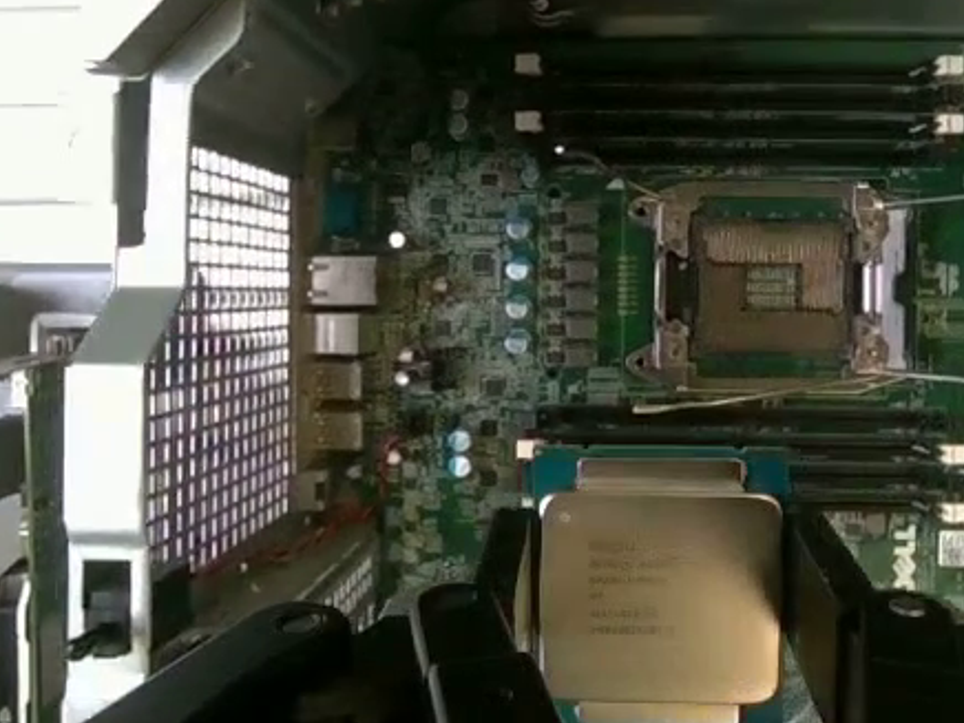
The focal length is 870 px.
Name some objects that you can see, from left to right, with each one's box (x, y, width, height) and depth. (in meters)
- black RAM slot: [535, 402, 411, 31], 0.320 m
- metal CPU socket: [539, 491, 244, 214], 0.140 m
- black RAM slot: [542, 53, 395, 40], 0.323 m
- black RAM slot: [544, 113, 389, 31], 0.318 m
- black RAM slot: [555, 139, 380, 29], 0.318 m
- metal CPU socket: [626, 179, 276, 212], 0.321 m
- black RAM slot: [789, 451, 160, 33], 0.316 m
- black RAM slot: [789, 433, 146, 34], 0.318 m
- black RAM slot: [792, 484, 150, 29], 0.319 m
- black RAM slot: [792, 471, 165, 31], 0.314 m

